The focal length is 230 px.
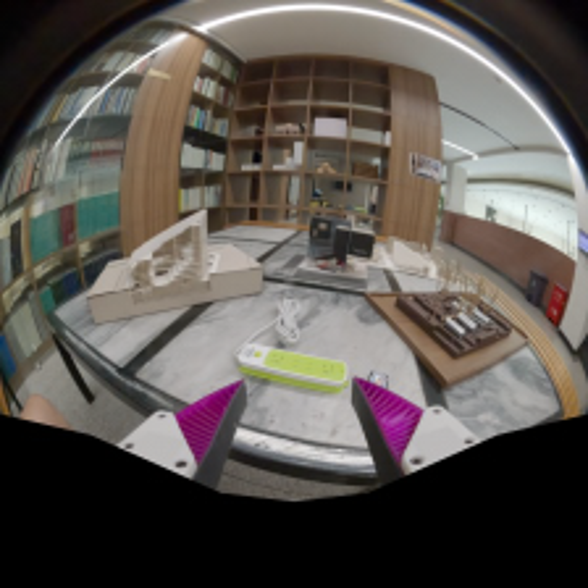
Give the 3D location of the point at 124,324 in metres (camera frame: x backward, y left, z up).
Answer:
(-0.485, 0.454, -0.082)

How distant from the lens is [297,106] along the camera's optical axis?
2.33 m

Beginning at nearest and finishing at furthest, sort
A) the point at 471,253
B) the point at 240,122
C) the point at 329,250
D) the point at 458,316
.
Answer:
the point at 458,316, the point at 329,250, the point at 240,122, the point at 471,253

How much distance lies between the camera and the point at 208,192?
8.416 feet

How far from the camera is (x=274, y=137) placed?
2.54 m

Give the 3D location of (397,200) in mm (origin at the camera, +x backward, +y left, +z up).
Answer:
(-2500, -1290, 1158)

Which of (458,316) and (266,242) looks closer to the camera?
(458,316)

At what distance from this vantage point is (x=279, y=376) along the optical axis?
38.2 centimetres

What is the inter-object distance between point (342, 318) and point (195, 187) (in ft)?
8.84

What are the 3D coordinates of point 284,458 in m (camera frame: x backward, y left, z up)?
(-0.254, 0.013, -0.225)

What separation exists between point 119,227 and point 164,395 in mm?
1875

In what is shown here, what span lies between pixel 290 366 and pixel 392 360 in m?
0.23

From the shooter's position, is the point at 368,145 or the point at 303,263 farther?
the point at 368,145

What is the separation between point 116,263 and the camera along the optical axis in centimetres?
64.1

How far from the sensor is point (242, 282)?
0.68 meters

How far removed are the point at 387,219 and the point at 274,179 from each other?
1879mm

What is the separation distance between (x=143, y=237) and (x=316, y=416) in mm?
2046

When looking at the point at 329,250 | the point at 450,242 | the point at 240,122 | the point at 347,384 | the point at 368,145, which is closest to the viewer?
the point at 347,384

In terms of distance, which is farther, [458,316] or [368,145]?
[368,145]

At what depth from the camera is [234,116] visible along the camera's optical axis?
2.50 metres

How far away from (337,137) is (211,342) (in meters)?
2.93

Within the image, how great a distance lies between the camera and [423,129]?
2.03m

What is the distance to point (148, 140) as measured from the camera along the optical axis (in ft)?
4.31
